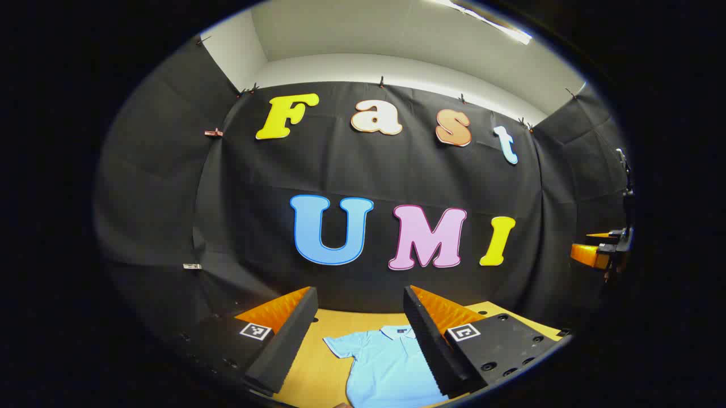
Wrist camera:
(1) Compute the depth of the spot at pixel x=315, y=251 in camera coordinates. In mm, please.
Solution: 706
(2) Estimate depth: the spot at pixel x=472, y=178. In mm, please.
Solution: 761
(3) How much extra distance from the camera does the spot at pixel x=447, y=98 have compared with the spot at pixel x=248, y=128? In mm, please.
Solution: 148
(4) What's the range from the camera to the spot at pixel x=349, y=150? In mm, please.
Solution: 728
